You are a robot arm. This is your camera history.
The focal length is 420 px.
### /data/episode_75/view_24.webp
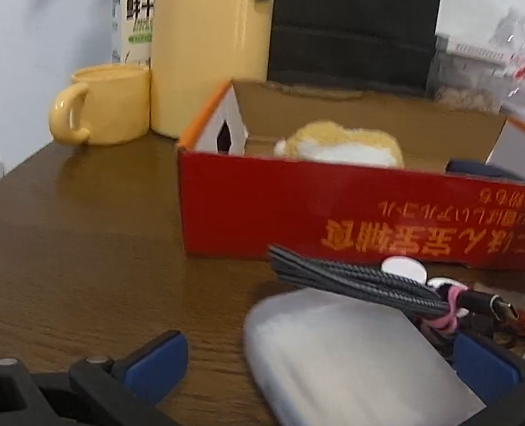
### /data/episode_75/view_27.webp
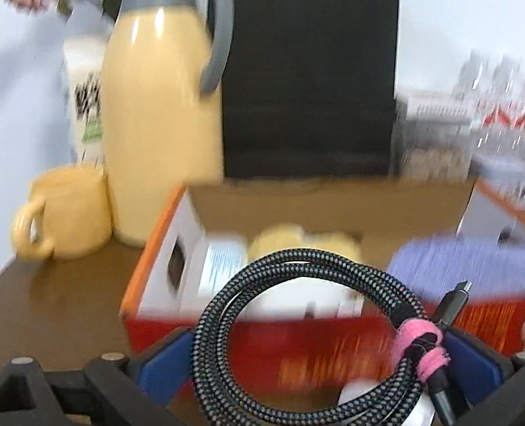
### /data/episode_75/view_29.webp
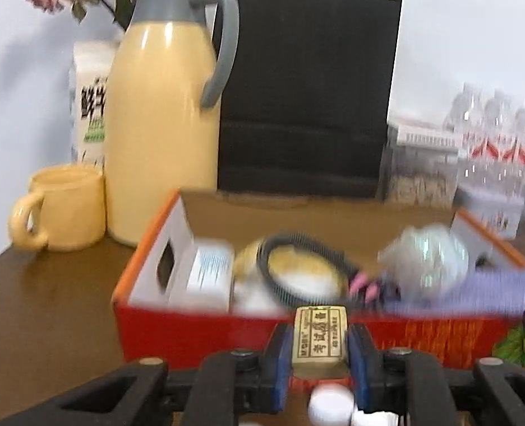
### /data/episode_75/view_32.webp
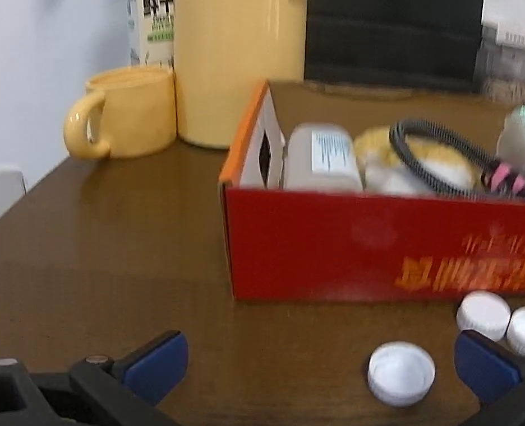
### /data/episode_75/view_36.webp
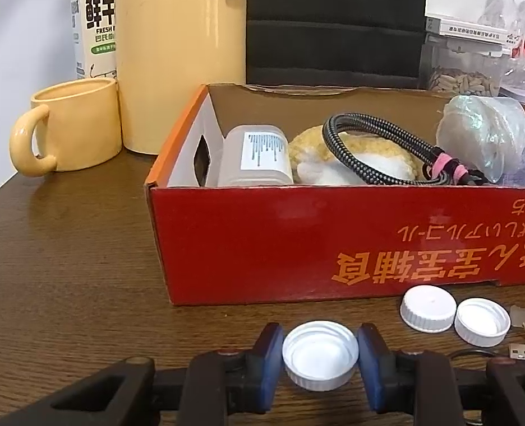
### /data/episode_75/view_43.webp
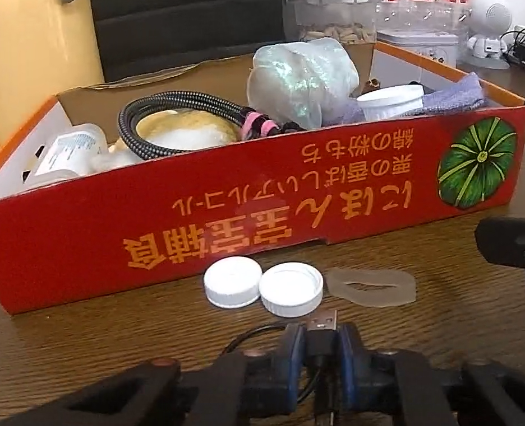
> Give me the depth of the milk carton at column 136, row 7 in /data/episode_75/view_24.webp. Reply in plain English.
47.4 cm from the camera.
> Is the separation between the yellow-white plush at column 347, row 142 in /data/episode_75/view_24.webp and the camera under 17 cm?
nope
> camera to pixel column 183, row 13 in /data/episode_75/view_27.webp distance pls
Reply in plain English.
The camera is 39.3 cm from pixel column 183, row 13 in /data/episode_75/view_27.webp.
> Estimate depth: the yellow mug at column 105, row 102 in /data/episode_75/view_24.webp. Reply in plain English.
The camera is 42.2 cm from the yellow mug at column 105, row 102 in /data/episode_75/view_24.webp.
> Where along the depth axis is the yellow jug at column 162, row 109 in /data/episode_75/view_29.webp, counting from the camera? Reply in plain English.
It's roughly 42.3 cm from the lens.
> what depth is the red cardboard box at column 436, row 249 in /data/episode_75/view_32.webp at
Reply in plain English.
19.4 cm.
